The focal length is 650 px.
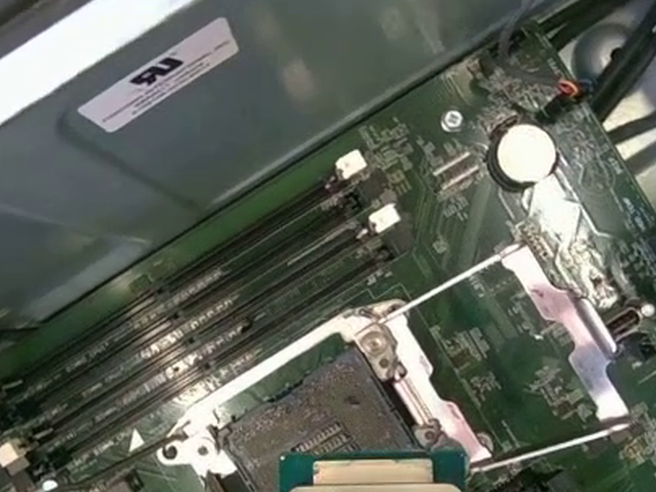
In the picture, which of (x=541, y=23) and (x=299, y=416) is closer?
(x=299, y=416)

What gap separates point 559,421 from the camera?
0.727ft

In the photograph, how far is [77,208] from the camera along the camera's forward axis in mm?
155

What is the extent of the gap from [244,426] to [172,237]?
7.1cm

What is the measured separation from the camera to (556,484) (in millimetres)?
202

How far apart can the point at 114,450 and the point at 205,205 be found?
0.306 feet

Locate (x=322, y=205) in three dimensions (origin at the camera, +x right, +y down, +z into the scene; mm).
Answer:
(-2, -14, 227)

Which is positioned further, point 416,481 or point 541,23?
point 541,23

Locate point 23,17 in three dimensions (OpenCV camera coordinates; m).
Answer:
(-0.037, -0.028, 0.082)

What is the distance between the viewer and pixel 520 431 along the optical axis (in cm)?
22.2

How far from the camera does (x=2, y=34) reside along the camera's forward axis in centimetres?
8.2

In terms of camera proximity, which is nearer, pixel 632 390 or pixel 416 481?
pixel 416 481

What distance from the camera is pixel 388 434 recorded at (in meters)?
0.219

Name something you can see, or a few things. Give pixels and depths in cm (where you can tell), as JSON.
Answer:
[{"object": "cover", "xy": [546, 296]}, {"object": "socket", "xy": [315, 422], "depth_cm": 22.0}, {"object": "round silver battery", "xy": [526, 153], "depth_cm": 22.3}]

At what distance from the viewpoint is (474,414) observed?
223mm

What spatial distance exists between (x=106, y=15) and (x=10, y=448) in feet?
0.573

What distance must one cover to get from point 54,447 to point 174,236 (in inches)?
3.38

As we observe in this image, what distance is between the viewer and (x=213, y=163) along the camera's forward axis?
185mm
